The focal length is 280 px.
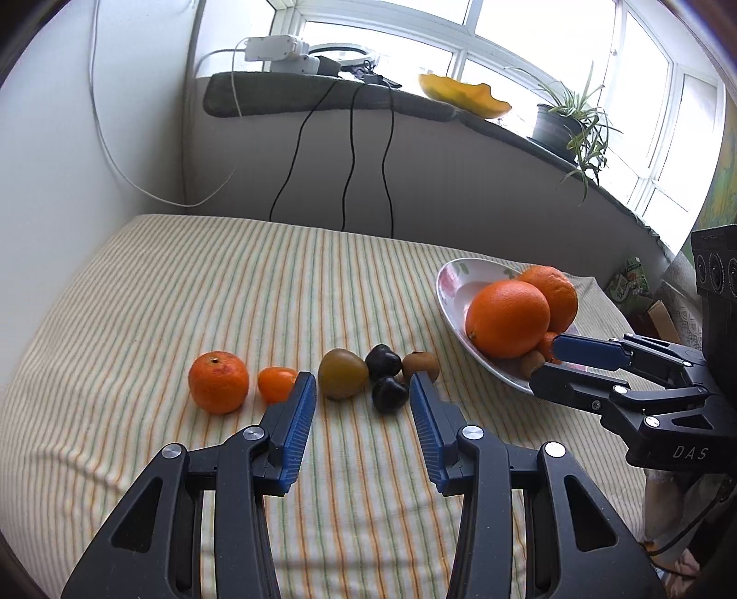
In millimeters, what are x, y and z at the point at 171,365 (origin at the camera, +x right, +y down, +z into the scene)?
(-136, 43, 165)

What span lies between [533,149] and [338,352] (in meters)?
0.55

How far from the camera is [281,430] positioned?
80 millimetres

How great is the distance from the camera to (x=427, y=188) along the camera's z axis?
1.579 ft

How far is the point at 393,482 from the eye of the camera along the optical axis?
14.3 centimetres

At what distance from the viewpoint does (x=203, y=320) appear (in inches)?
7.91

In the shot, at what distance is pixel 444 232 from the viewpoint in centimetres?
54.9

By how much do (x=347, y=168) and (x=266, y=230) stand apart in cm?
20.3

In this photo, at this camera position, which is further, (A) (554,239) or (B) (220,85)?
(A) (554,239)

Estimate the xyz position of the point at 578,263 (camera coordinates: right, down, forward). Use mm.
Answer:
(609, -118, 623)

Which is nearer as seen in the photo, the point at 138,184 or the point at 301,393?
the point at 301,393

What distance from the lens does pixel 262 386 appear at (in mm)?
161

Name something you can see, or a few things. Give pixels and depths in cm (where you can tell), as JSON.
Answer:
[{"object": "green-brown fruit", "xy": [342, 379], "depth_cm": 17.1}, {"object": "brown kiwi", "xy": [420, 365]}, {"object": "yellow dish", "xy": [465, 95], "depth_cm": 37.0}, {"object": "grey windowsill", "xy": [269, 94], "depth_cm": 34.3}, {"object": "small mandarin", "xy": [275, 384], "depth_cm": 16.1}, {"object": "potted plant", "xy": [567, 125]}]

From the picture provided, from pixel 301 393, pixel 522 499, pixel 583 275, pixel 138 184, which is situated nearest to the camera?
pixel 301 393

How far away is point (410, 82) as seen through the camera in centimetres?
93.3

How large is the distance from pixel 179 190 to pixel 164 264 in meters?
0.29

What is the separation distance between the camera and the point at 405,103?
0.37 m

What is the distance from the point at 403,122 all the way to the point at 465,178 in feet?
0.52
